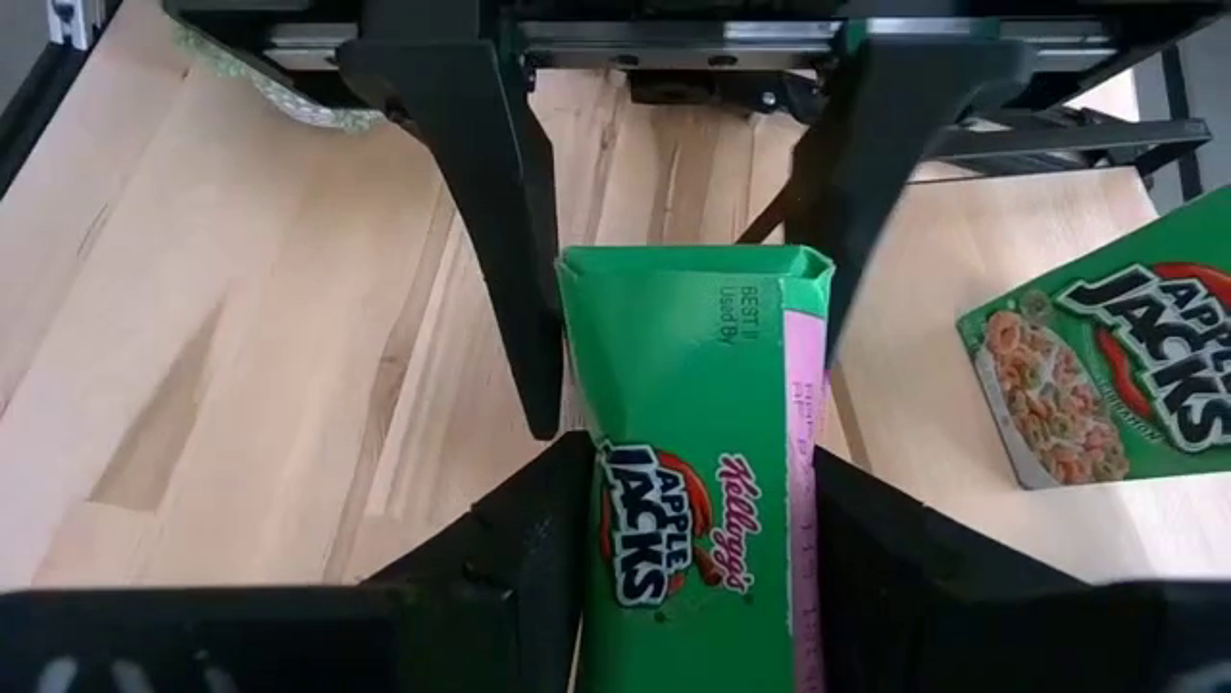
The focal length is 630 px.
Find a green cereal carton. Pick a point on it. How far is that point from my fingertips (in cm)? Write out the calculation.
Where the fingertips would meet: pixel (688, 455), depth ~ 10.9 cm
Green cereal carton: pixel (1101, 345), depth ~ 20.3 cm
Forward = object depth - fingertip depth = 20.3 - 10.9 = 9.4 cm
Right of the fingertips ~ 14.5 cm
Down from the fingertips ~ -1.9 cm
Total distance = sqrt(forward**2 + right**2 + down**2) = sqrt(9.4**2 + 14.5**2 + (-1.9)**2) = 17.4 cm
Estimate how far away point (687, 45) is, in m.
0.121
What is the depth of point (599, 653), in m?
0.083
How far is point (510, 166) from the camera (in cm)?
11.5
